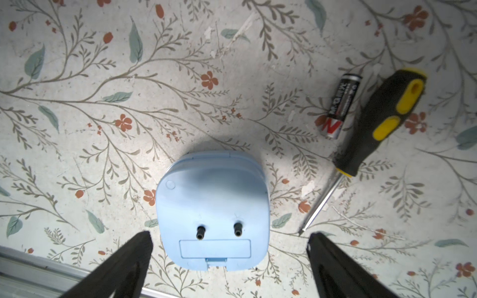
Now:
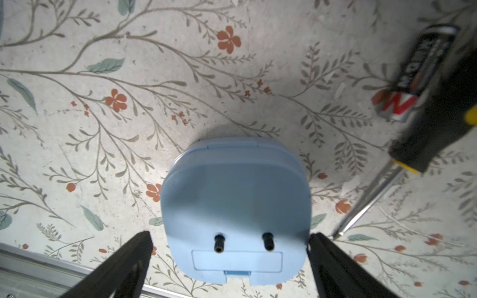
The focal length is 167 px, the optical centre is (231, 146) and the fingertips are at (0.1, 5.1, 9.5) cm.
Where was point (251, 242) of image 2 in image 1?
[225, 231]
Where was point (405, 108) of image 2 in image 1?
[334, 129]
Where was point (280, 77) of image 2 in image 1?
[247, 106]
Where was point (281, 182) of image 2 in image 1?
[245, 183]
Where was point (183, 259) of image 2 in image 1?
[173, 249]
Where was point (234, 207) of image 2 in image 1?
[211, 203]
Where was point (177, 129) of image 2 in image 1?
[170, 144]
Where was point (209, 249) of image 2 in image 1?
[193, 238]
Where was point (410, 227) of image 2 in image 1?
[359, 223]
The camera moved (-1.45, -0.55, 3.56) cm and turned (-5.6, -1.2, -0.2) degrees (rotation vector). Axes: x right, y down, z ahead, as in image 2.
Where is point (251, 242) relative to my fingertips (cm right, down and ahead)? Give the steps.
In image 1: (225, 231)
Lens distortion: small
With the camera's turn undone = (225, 231) rotated by (5.6, 1.2, 0.2) degrees = (228, 211)
Shift in y = 211 − 242 = -31 px
Pixels from centre = 211 − 146 = 65 px
Depth = (focal length × move down − pixels from centre × move ahead) / shift = (167 × (-0.55) − 65 × 3.56) / (-31) = (-91.85 − 231.4) / (-31) = -323.25 / (-31) = 10.4 cm
Right of the camera ≈ 1.2 cm
Down from the camera ≈ 5.6 cm
Offset = (right, down, depth) − fingertips = (1.2, 5.6, 10.4) − (0.1, 5.1, 9.5) = (1.1, 0.5, 0.9) cm
Between the fingers? maybe
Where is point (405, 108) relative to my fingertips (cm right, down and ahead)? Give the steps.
In image 1: (334, 129)
Lens distortion: small
With the camera's turn undone = (334, 129) rotated by (5.6, 1.2, 0.2) degrees = (341, 112)
Shift in x = 341 − 405 = -64 px
Pixels from centre = 341 − 231 = 110 px
Depth = (focal length × move right − pixels from centre × move ahead) / shift = (167 × (-1.45) − 110 × 3.56) / (-64) = (-242.15 − 391.6) / (-64) = -633.75 / (-64) = 9.9 cm
Right of the camera ≈ 10.4 cm
Down from the camera ≈ -2.1 cm
Offset = (right, down, depth) − fingertips = (10.4, -2.1, 9.9) − (0.1, 5.1, 9.5) = (10.3, -7.2, 0.4) cm
Between the fingers? no
